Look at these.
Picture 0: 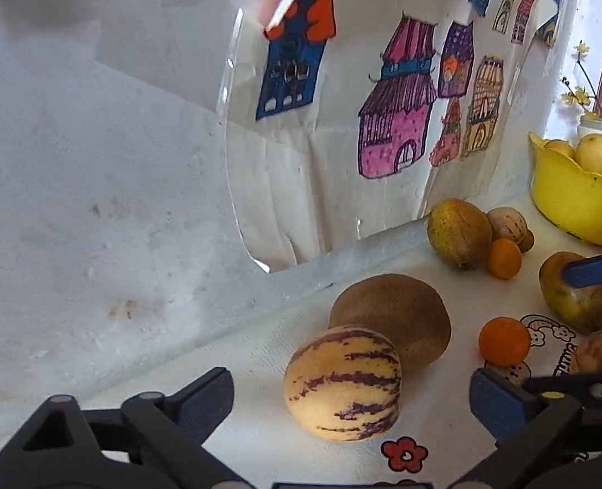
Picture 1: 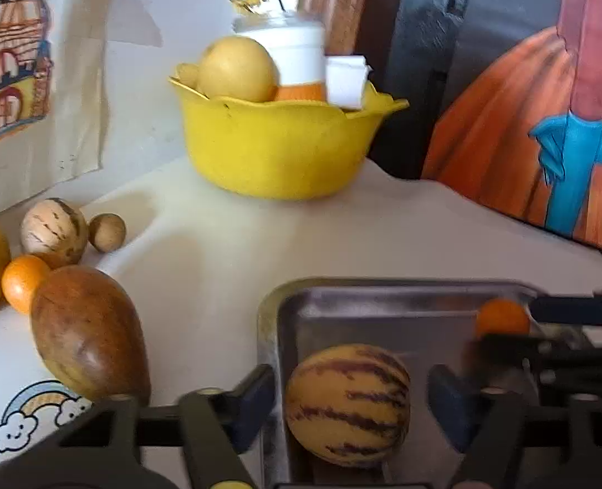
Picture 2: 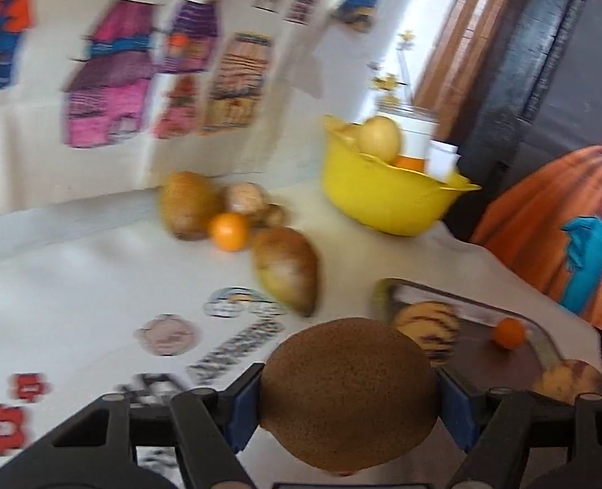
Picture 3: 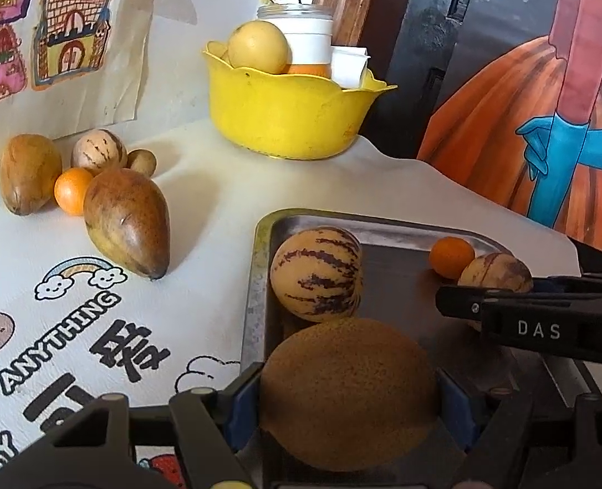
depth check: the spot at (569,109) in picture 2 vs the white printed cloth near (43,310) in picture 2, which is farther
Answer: The spot at (569,109) in picture 2.
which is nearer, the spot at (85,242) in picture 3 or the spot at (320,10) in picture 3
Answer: The spot at (85,242) in picture 3.
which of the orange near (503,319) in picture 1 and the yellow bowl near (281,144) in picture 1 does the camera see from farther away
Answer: The yellow bowl.
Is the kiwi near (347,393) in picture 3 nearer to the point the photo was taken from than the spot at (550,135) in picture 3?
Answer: Yes.
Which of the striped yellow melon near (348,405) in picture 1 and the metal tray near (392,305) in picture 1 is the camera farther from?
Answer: The metal tray.
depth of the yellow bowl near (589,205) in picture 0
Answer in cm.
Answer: 39.3 cm.
